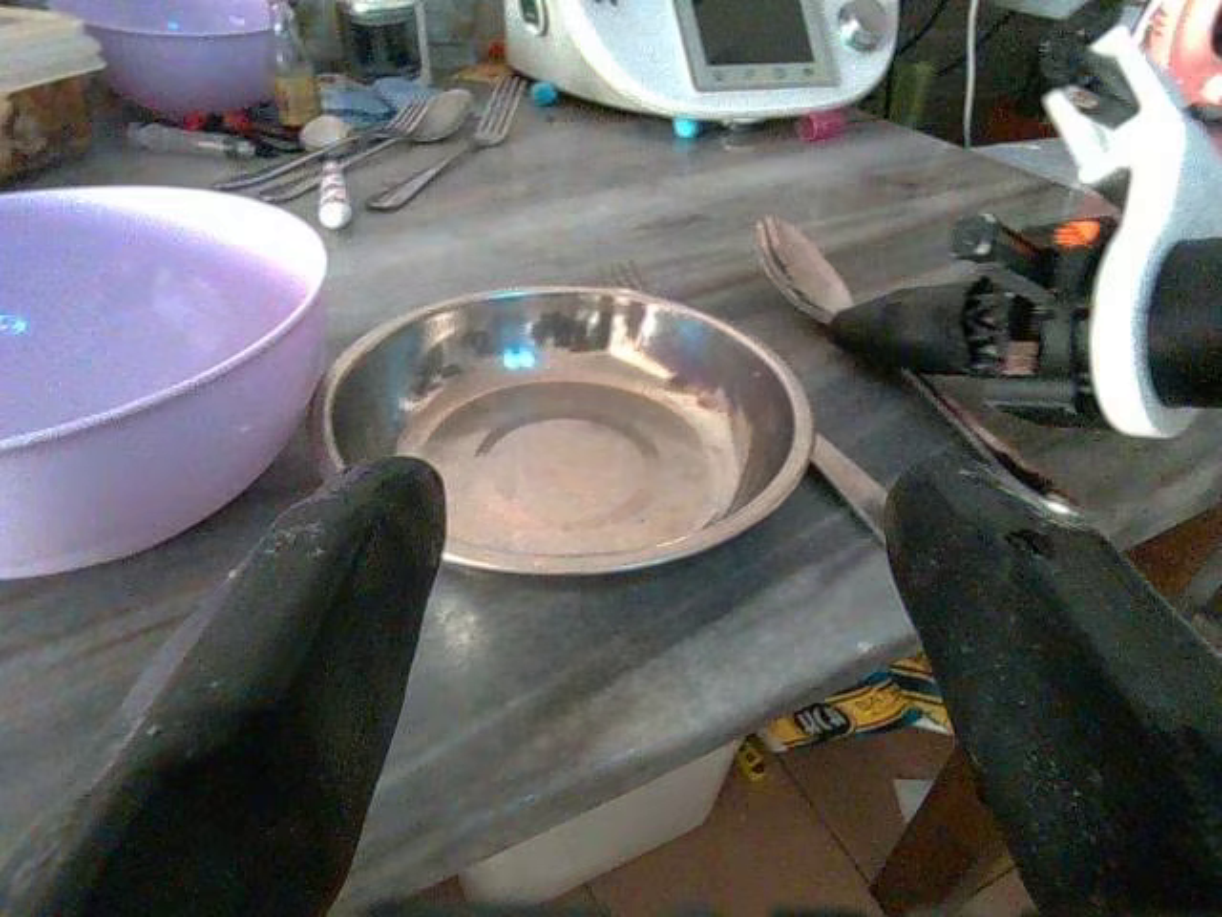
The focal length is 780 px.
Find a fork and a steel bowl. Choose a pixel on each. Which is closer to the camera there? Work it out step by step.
Fork: pixel (506, 94), depth ≈ 59.3 cm
Steel bowl: pixel (608, 430), depth ≈ 25.8 cm
Comparison: 25.8 < 59.3
Closer to the camera: steel bowl
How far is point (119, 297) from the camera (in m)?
0.239
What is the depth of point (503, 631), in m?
0.193
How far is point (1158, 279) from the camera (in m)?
0.193
